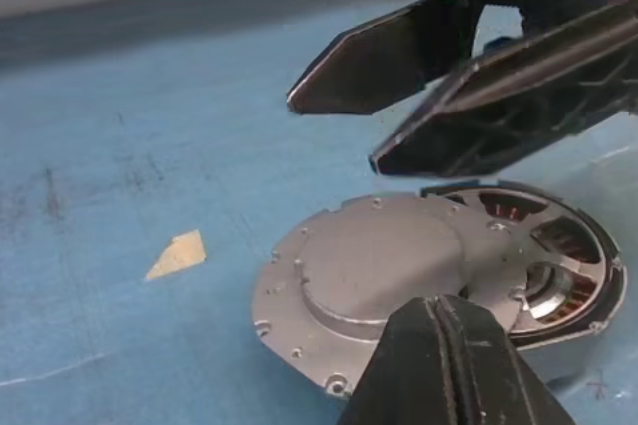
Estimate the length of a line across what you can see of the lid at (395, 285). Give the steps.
True span ≈ 13.3 cm
Opposite edges: (254, 322), (604, 232)
Span in the image = √((604 − 254)² + (322 − 232)²) = 361 px
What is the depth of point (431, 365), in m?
0.073
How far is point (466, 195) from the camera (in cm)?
21.4
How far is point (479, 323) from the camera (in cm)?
8.3
